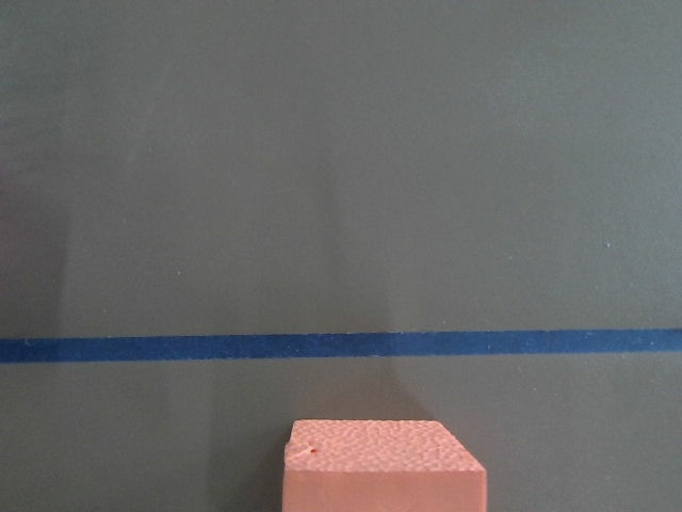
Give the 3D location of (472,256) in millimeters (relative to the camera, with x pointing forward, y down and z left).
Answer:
(207, -1, -55)

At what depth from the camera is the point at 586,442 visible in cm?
20.1

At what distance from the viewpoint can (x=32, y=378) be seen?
199 millimetres

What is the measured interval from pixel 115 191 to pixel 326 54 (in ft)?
0.350

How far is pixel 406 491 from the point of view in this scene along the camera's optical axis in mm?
143

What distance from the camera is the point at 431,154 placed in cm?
21.1

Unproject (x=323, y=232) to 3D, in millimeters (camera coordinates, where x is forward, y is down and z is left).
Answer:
(207, -11, 7)

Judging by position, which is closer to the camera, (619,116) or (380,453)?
(380,453)

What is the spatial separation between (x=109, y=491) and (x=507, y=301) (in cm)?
17.8

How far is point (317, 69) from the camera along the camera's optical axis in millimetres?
213

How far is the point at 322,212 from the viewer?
20.7 centimetres

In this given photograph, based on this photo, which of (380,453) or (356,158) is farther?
(356,158)

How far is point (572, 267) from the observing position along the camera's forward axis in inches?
8.18

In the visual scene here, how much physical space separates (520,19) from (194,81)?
0.474 feet

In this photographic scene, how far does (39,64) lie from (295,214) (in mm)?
128

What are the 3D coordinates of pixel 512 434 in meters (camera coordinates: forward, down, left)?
(0.201, 0.072, -0.069)

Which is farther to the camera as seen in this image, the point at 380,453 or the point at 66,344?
the point at 66,344

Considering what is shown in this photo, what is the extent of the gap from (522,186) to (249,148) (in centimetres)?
11.7

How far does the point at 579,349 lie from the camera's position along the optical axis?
205 millimetres

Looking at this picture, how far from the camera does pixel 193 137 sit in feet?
0.686

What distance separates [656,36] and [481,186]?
0.105 m
